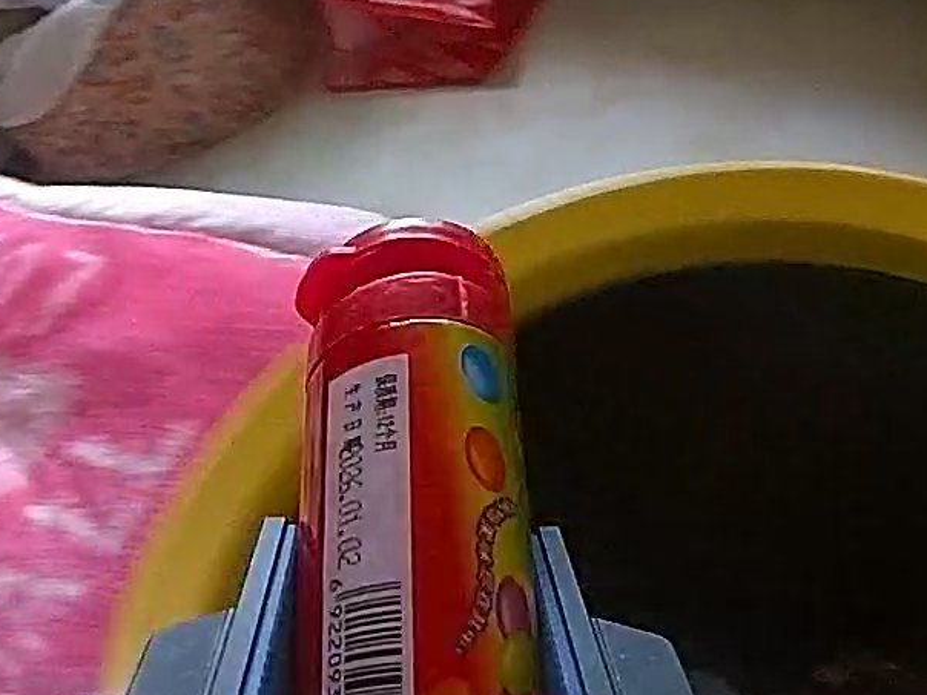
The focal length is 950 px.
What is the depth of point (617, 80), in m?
1.284
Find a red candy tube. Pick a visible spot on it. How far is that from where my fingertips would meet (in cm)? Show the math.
Where the fingertips would meet: at (423, 580), depth ≈ 12.9 cm
Red candy tube: at (421, 634), depth ≈ 9.6 cm
Ahead = object depth - fingertip depth = 9.6 - 12.9 = -3.3 cm
Right of the fingertips ≈ -0.1 cm
Down from the fingertips ≈ -0.3 cm
Straight-line distance = sqrt(ahead^2 + right^2 + down^2) = sqrt((-3.3)^2 + (-0.1)^2 + (-0.3)^2) = 3.3 cm
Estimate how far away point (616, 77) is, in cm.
129.4
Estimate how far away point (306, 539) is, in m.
0.111
